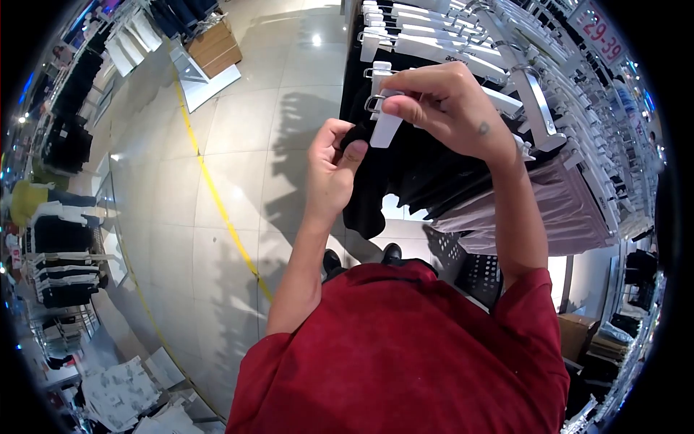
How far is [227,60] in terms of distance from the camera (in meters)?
1.552

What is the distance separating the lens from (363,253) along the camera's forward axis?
144.6 cm

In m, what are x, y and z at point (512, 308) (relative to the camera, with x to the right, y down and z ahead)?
(0.241, 0.117, 0.211)

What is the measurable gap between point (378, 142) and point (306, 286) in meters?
0.220

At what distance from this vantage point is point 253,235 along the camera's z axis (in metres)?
1.528

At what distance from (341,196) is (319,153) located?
53mm

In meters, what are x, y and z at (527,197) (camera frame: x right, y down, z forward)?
(0.206, -0.025, 0.168)

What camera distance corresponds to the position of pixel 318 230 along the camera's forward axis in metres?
0.274

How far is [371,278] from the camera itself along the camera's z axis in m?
0.479

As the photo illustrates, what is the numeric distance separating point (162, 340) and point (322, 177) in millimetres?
2434

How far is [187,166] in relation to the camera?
61.96 inches

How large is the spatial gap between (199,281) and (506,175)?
1.915 meters

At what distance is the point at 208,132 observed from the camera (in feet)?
5.208

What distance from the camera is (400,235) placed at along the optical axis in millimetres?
1452

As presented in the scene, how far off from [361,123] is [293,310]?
0.901 feet

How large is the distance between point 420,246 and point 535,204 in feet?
4.355

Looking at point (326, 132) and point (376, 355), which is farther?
point (376, 355)

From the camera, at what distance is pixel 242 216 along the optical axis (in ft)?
5.002

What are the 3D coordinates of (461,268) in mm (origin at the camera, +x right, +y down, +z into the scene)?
(927, 343, 1402)
